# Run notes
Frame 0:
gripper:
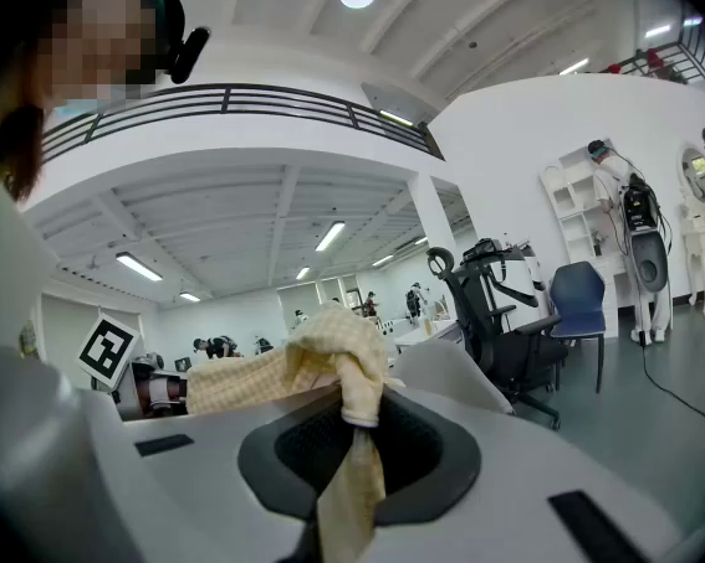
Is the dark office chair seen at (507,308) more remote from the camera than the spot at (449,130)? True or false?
False.
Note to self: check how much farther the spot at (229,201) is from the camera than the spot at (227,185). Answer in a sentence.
From the viewpoint, the spot at (229,201) is farther than the spot at (227,185) by approximately 0.26 m.
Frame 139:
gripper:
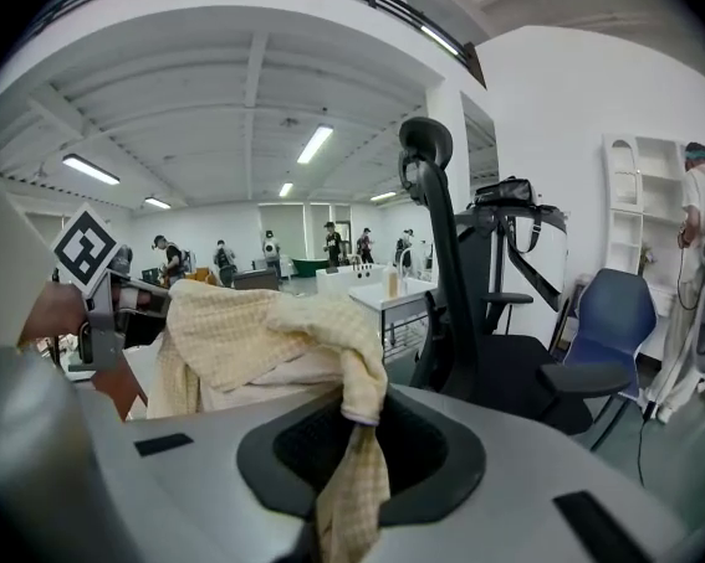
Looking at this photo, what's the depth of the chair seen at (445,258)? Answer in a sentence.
The distance from the camera to the chair seen at (445,258) is 0.29 m.
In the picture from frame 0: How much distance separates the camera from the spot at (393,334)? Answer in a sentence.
Looking through the camera, the spot at (393,334) is about 4.18 m away.
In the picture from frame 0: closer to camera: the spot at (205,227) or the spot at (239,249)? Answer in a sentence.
Out of the spot at (205,227) and the spot at (239,249), closest to the camera is the spot at (205,227).
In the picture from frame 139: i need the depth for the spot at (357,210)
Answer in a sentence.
From the lens, the spot at (357,210) is about 5.16 m away.
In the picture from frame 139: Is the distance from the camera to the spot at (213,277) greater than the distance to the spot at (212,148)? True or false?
True.
